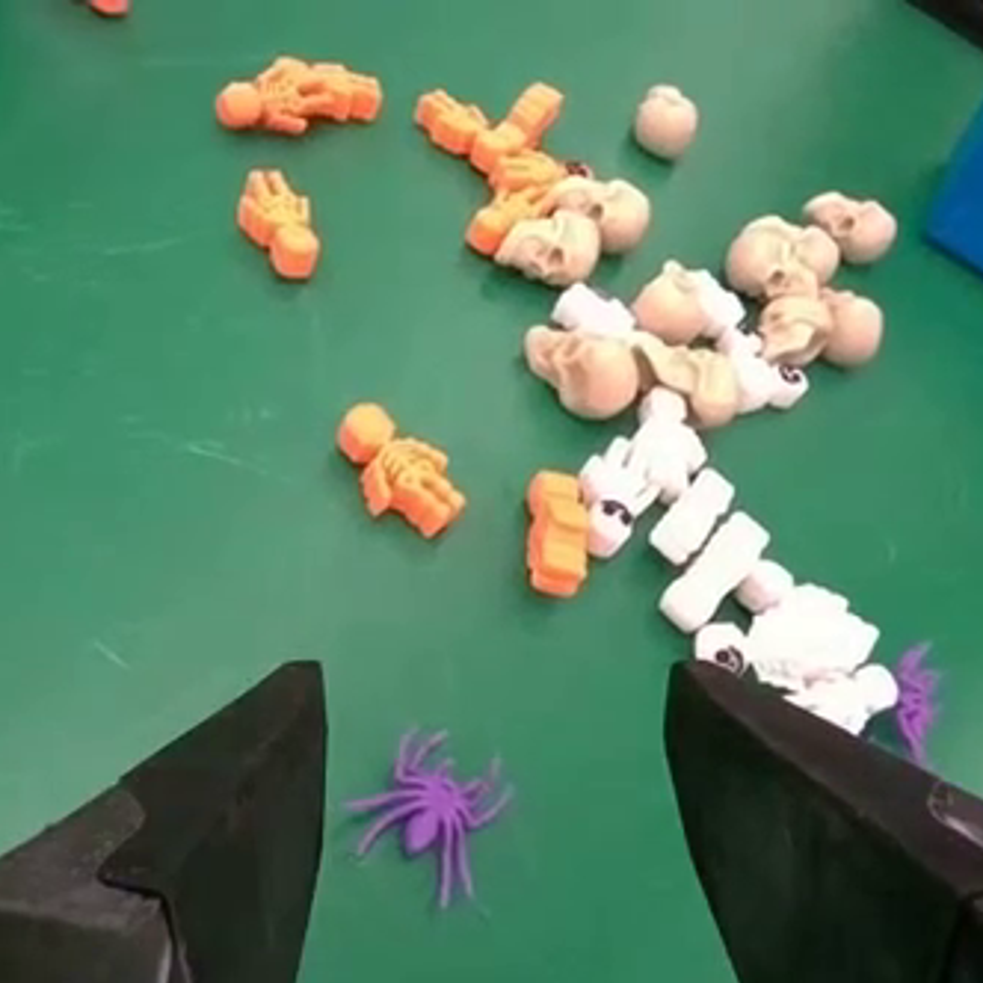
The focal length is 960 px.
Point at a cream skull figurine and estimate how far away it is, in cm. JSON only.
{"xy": [549, 250], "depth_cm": 26.3}
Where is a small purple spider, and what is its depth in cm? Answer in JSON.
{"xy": [430, 800], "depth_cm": 18.3}
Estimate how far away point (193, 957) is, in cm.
6.3
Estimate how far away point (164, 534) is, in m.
0.20
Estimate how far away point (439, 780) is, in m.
0.19
